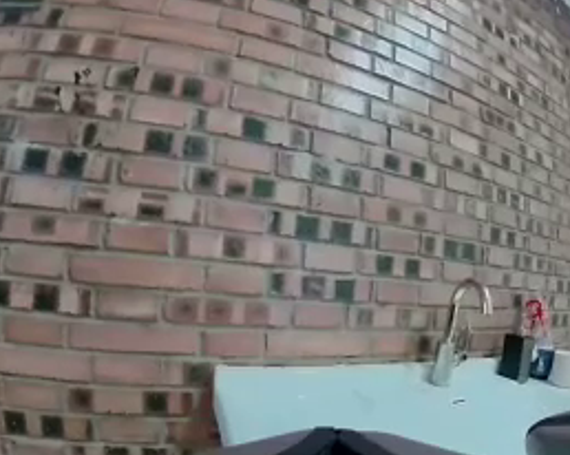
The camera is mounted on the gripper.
Prompt: Depth reading at pixel (71, 277)? Report lengths in millimeters. Return JSON.
Response: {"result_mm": 551}

Prompt: How far back from pixel (566, 447) is pixel (526, 347) along the optical axis? Report lengths in millimeters. Return JSON.
Response: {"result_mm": 603}

Prompt: Less than 300 mm between the lens and pixel (62, 270)? Return JSON.
Response: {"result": false}

Prompt: How far is pixel (43, 118) from where the picture was taken? Report lengths in millimeters. Return JSON.
Response: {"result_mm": 563}

